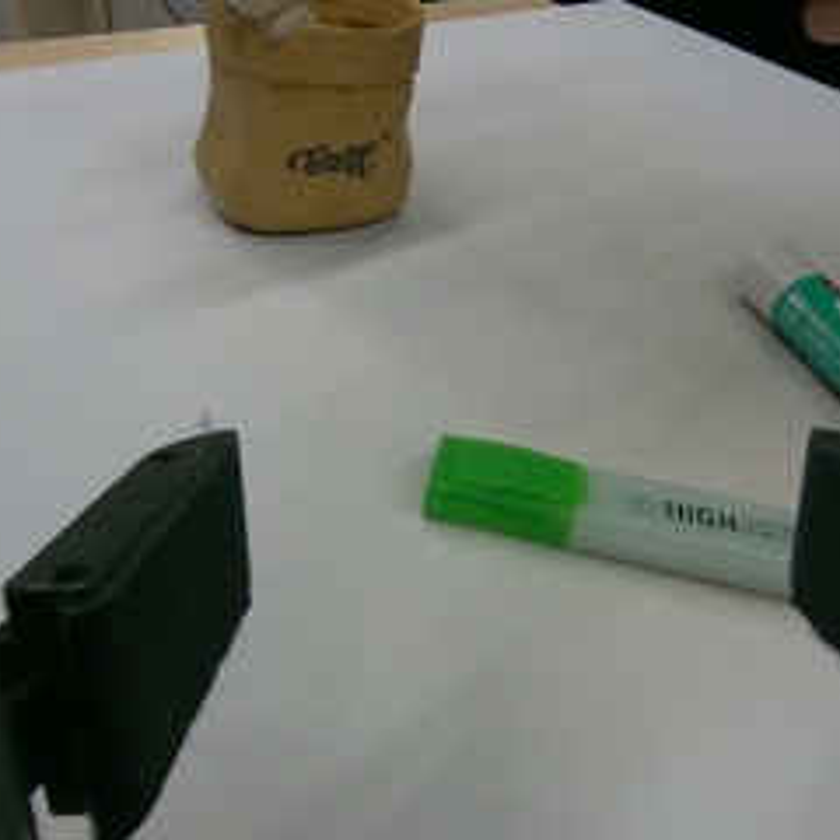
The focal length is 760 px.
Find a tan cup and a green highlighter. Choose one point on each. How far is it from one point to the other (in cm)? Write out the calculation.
Tan cup: pixel (306, 134), depth ≈ 26.4 cm
Green highlighter: pixel (505, 488), depth ≈ 19.6 cm
Offset across the image ≈ 13.4 cm
Depth offset = 26.4 − 19.6 = 6.8 cm
Total distance = √(offset across the image² + depth offset²) = √(13.4² + 6.8²) = 15.0 cm
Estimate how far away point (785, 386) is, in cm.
26.9
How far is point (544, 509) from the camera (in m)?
0.20
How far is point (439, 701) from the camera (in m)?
0.17
